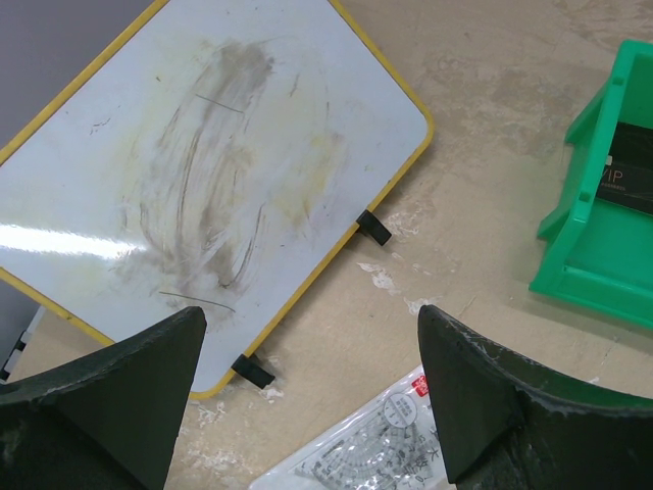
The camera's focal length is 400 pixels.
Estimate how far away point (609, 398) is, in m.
0.064
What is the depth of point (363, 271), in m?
0.340
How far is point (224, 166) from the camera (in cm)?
28.6
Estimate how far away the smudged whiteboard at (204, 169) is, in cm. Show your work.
Physical span ≈ 20.3 cm
Endpoints: (93, 75), (320, 267)
Span in the image = √((320 − 93)² + (267 − 75)²) = 297 px
Distance = focal length × physical span ÷ span in the image = 400 × 20.3 ÷ 297 = 27.3 cm
